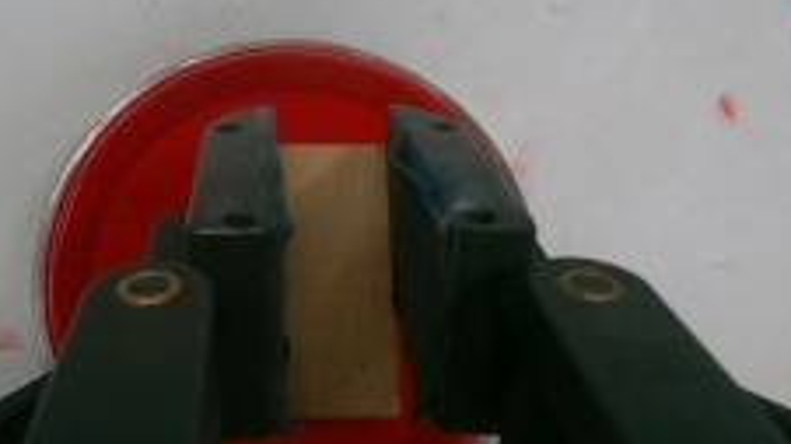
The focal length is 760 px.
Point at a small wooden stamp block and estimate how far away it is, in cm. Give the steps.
Position in the image: (337, 277)
Opposite edges: (334, 146), (345, 419)
Span in the image = √((345 − 334)² + (419 − 146)²) = 273 px
Physical span ≈ 3.6 cm
Distance from the camera = focal length × physical span ÷ span in the image = 760 × 3.6 ÷ 273 = 10.0 cm
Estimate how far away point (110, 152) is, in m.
0.12
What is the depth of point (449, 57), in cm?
13.9
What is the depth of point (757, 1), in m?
0.14
